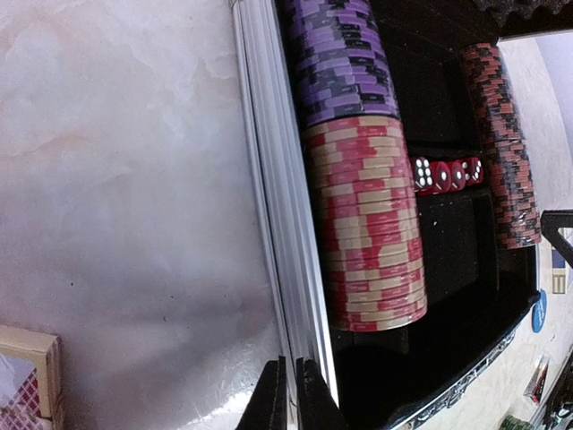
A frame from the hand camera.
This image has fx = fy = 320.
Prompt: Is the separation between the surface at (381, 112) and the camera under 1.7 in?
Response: No.

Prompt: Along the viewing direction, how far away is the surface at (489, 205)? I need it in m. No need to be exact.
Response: Estimated at 0.17 m.

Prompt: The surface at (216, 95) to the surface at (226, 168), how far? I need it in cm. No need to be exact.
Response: Roughly 3 cm in a straight line.

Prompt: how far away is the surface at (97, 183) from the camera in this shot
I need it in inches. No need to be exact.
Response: It's roughly 4 in from the lens.

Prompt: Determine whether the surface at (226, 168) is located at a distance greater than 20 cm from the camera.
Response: No.

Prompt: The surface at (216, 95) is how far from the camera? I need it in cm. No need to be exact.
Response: Around 12 cm.

